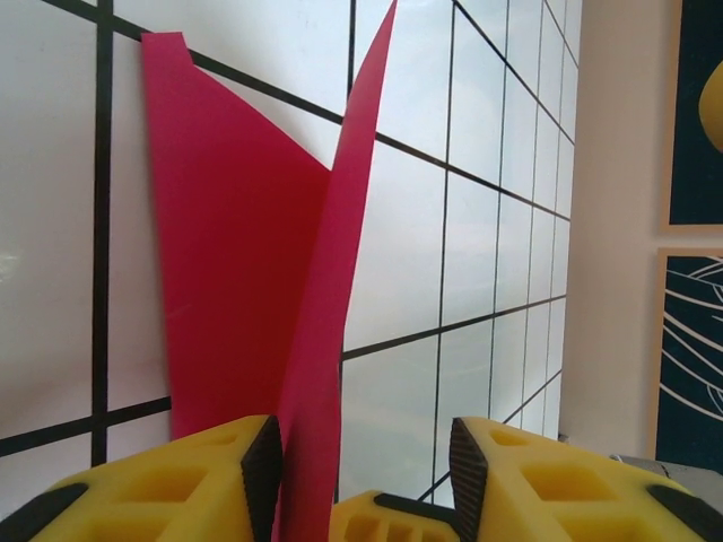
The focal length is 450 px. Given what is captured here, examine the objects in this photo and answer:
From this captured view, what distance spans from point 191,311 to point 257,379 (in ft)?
0.116

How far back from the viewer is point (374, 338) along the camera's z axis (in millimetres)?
216

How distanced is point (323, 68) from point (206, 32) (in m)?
0.054

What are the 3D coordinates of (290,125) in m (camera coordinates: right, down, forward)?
(-0.025, -0.054, 0.162)

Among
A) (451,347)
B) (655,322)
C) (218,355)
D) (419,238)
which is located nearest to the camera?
(218,355)

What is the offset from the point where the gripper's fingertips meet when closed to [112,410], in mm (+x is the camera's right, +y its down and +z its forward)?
(-66, 1, 21)

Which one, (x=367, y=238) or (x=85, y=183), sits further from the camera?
(x=367, y=238)

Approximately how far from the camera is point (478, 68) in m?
0.305

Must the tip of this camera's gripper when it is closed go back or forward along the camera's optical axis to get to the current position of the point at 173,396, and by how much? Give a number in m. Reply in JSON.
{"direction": "forward", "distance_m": 0.035}

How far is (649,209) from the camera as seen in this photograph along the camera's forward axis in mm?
593

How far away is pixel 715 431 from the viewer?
0.564 m

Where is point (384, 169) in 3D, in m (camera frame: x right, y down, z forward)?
(0.012, -0.050, 0.215)

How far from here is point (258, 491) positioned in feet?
0.256

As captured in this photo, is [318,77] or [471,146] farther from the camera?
[471,146]

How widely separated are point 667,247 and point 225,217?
2.073 ft

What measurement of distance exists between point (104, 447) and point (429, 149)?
20.8cm

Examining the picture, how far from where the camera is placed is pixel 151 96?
0.118 meters

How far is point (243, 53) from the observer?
0.468ft

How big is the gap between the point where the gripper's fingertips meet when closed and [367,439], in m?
0.131

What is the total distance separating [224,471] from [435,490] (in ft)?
0.825

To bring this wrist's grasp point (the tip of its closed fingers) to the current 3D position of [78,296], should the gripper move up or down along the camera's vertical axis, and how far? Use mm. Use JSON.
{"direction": "up", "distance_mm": 29}

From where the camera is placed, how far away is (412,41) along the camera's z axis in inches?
9.09

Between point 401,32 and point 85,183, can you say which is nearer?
point 85,183

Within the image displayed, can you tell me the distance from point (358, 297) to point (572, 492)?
13.8 cm

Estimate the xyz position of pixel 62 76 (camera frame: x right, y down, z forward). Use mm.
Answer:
(-68, -45, 102)

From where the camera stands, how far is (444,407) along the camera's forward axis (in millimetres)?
289

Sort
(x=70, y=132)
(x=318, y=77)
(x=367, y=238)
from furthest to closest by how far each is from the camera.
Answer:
(x=367, y=238), (x=318, y=77), (x=70, y=132)
